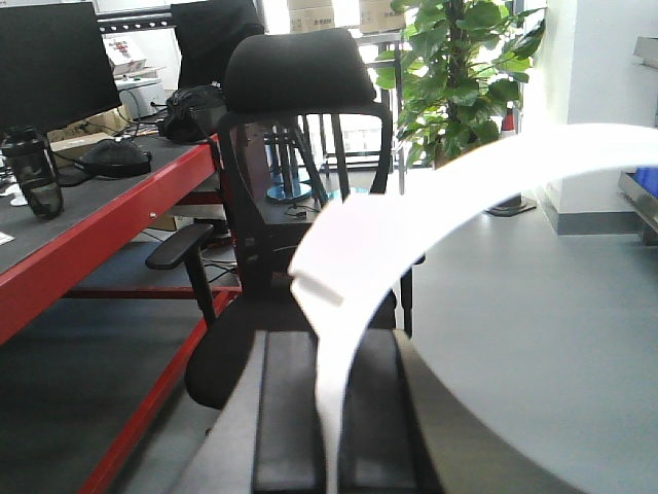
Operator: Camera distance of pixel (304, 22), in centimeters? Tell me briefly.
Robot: The estimated depth of pixel (304, 22) from the camera is 273.6 centimeters.
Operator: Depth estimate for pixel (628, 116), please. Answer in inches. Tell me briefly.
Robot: From the lens, pixel (628, 116) is about 80.9 inches away.
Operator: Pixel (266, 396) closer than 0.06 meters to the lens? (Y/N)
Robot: N
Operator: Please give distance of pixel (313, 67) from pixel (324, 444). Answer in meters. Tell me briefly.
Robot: The actual distance between pixel (313, 67) and pixel (324, 444) is close to 1.274 meters.
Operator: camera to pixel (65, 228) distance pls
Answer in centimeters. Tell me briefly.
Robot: From where the picture was taken, pixel (65, 228) is about 110.1 centimeters away.
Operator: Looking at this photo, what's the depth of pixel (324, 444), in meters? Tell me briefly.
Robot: In camera coordinates, pixel (324, 444) has a depth of 0.082 meters.
